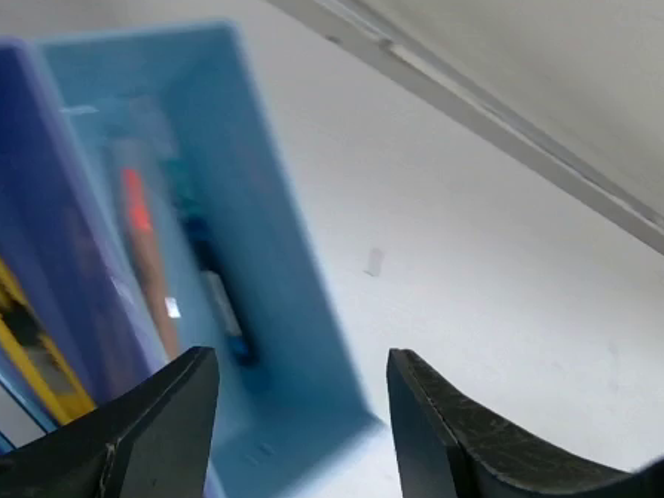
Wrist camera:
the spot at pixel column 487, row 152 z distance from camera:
42.9 cm
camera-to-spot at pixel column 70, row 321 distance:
21.8 cm
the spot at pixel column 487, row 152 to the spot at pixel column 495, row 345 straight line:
13.9 cm
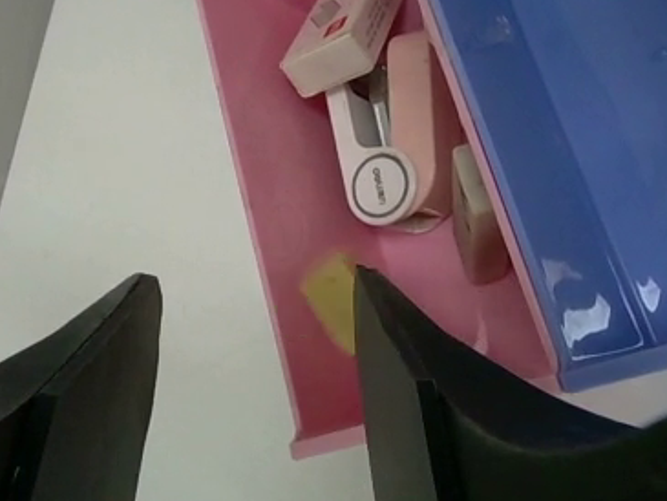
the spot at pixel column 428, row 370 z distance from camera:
9.3 cm
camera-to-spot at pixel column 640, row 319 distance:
21.3 cm
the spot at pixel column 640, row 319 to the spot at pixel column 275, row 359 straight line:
13.9 cm
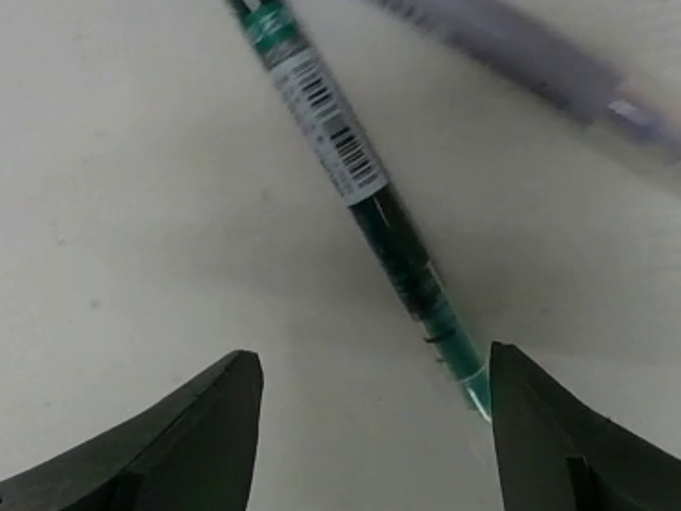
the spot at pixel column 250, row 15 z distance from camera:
13.9 cm
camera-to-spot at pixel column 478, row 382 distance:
16.1 cm
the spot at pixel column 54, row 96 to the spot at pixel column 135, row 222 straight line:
3.3 cm
